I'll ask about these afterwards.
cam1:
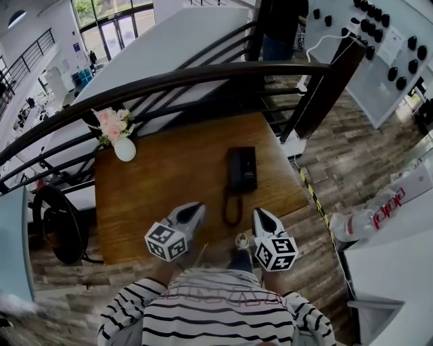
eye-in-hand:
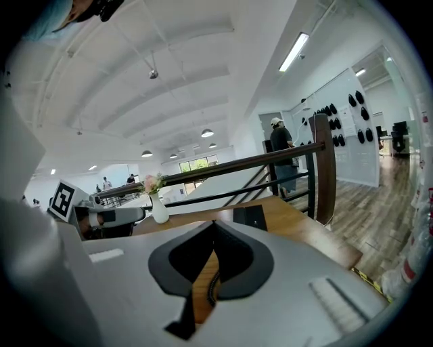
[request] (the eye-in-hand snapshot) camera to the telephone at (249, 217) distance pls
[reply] I'd estimate 0.41 metres.
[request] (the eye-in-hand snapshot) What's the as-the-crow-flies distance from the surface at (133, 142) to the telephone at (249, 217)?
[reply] About 6.86 metres, straight-line.
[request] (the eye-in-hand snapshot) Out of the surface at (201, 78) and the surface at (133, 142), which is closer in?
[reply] That would be the surface at (201, 78).
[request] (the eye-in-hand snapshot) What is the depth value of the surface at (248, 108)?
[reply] Roughly 2.39 metres from the viewpoint.
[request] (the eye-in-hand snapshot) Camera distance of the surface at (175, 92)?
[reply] I'd estimate 3.07 metres.
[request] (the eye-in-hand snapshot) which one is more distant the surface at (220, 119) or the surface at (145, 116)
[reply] The surface at (220, 119) is further away.
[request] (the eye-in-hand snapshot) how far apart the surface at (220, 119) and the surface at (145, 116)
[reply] ~3.83 metres
